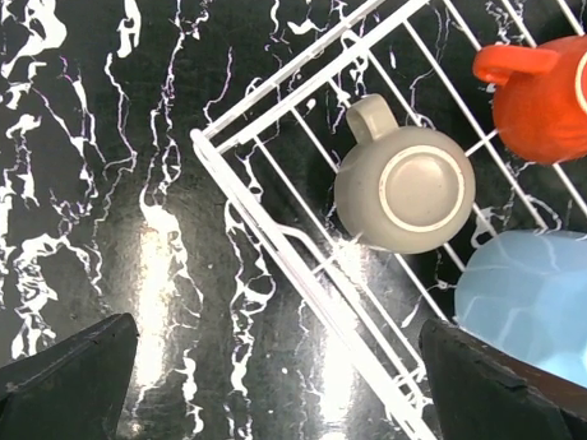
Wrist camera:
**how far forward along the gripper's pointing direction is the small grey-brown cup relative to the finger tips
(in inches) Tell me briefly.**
Roughly 3.7 inches.

